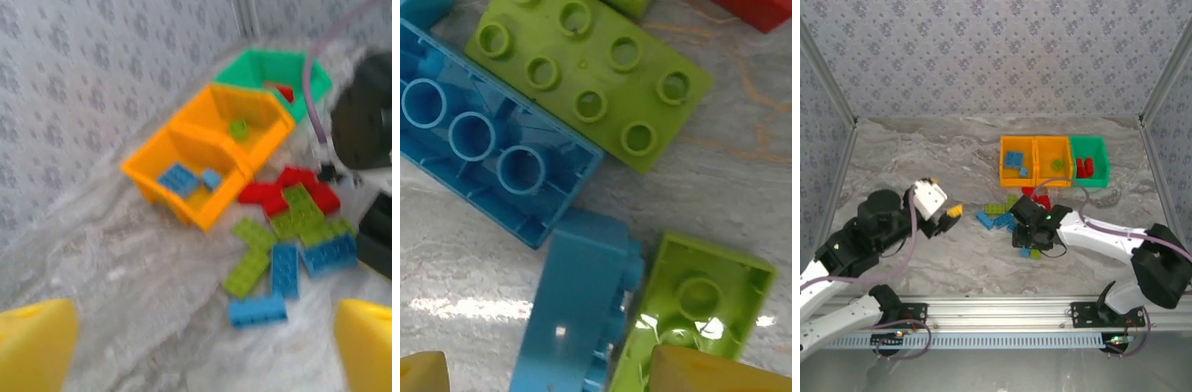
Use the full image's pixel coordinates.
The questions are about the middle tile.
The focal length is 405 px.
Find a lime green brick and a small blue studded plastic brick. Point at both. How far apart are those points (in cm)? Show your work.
Lime green brick: at (687, 318), depth: about 11.8 cm
Small blue studded plastic brick: at (569, 328), depth: about 10.4 cm
Gap across the image: about 3.6 cm
Depth gap = 11.8 - 10.4 = 1.4 cm
Total distance = sqrt(gap across the image^2 + depth gap^2) = sqrt(3.6^2 + 1.4^2) = 3.9 cm
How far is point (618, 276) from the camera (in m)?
0.099
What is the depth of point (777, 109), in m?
0.113
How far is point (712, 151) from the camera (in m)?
0.118
